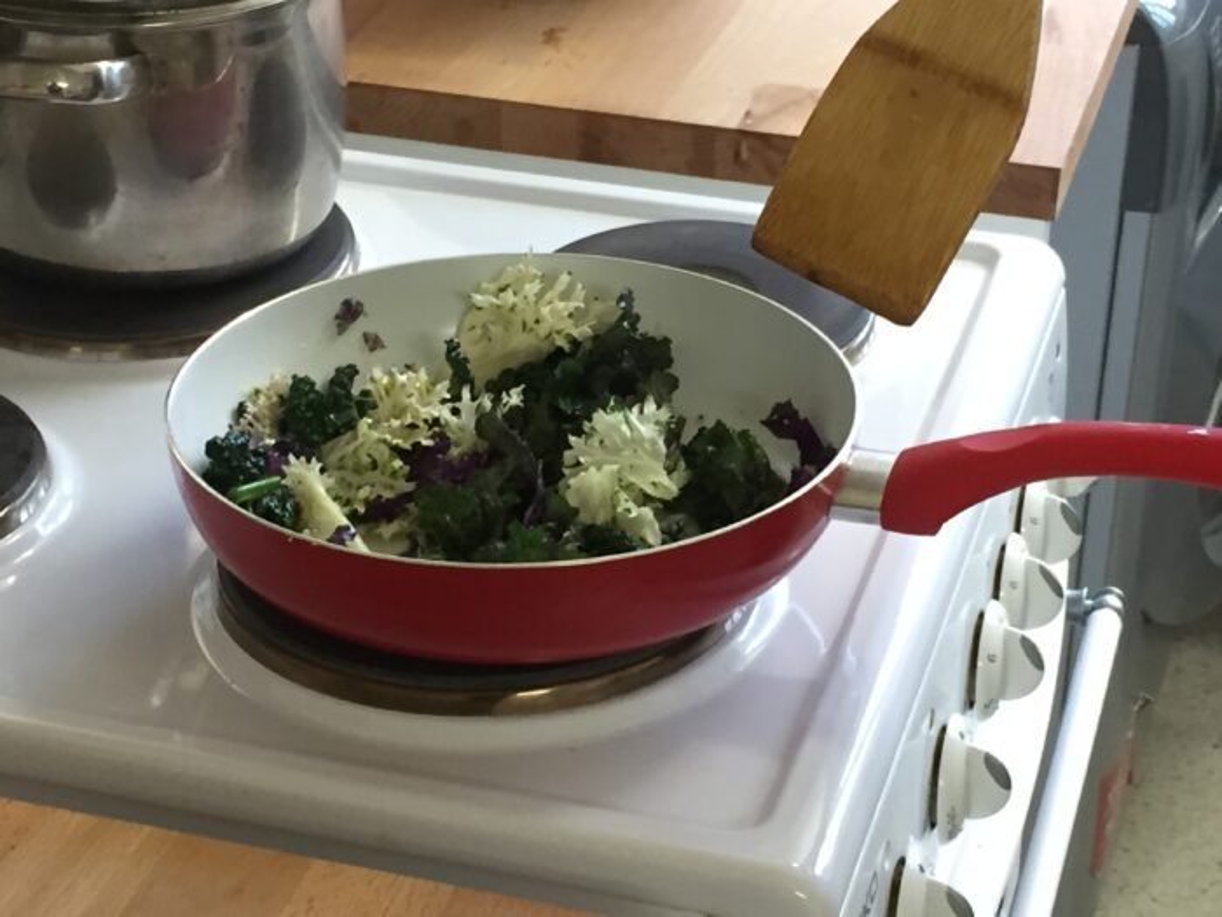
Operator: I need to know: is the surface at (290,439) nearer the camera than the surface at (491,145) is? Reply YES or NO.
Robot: YES
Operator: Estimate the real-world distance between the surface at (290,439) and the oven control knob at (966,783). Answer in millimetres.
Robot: About 273 mm.
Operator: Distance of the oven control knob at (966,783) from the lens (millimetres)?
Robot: About 951 mm from the camera.
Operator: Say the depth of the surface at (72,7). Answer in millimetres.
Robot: 972 mm or so.
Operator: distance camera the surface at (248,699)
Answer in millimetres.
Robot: 865 mm.
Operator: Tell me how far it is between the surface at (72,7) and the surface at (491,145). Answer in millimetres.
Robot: About 318 mm.
